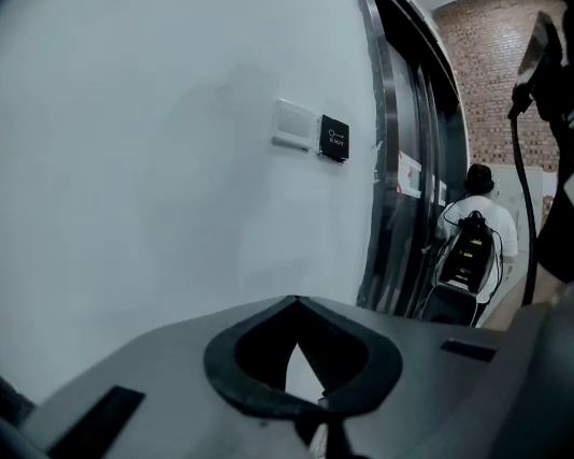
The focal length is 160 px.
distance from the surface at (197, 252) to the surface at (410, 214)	1.224 m
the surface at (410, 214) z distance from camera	0.948 m
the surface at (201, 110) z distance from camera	0.207 m
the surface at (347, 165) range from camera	0.357 m
